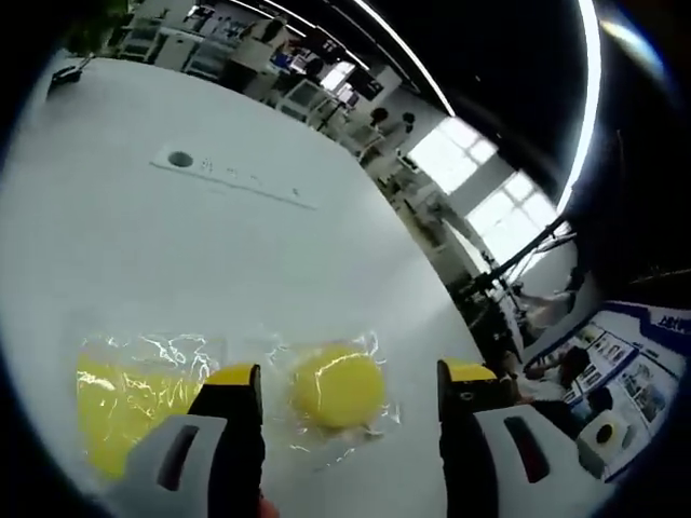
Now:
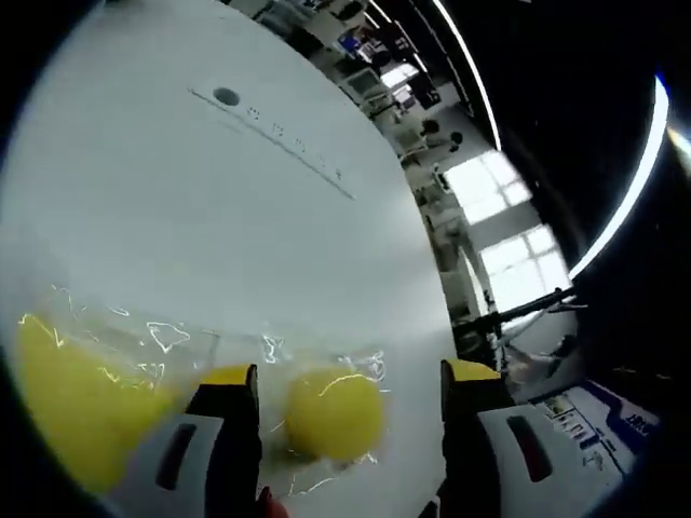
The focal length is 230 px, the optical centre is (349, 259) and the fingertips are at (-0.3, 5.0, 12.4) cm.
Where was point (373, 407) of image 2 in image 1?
[371, 381]
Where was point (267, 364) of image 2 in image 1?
[271, 358]
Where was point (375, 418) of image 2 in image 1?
[374, 390]
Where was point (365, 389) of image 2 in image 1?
[362, 366]
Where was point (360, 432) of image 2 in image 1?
[362, 404]
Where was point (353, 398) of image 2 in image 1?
[352, 376]
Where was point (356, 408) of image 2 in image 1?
[356, 384]
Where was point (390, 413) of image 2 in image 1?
[388, 382]
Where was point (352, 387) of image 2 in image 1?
[349, 366]
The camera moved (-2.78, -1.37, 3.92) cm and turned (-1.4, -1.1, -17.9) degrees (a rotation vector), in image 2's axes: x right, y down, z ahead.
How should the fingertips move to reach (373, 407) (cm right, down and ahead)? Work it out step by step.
In image 1: (371, 381)
Lens distortion: too large to triangulate
Depth by eye ~ 15.6 cm
Right of the camera ~ 1.9 cm
Down from the camera ~ 11.9 cm
Offset = (right, down, depth) - fingertips = (1.9, 11.9, 15.6) - (-0.3, 5.0, 12.4) = (2.2, 6.9, 3.2) cm
Between the fingers? no
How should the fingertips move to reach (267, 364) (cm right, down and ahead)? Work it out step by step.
In image 1: (271, 358)
Lens distortion: too large to triangulate
Depth by eye ~ 14.5 cm
Right of the camera ~ -5.9 cm
Down from the camera ~ 7.6 cm
Offset = (right, down, depth) - fingertips = (-5.9, 7.6, 14.5) - (-0.3, 5.0, 12.4) = (-5.6, 2.6, 2.1) cm
Between the fingers? no
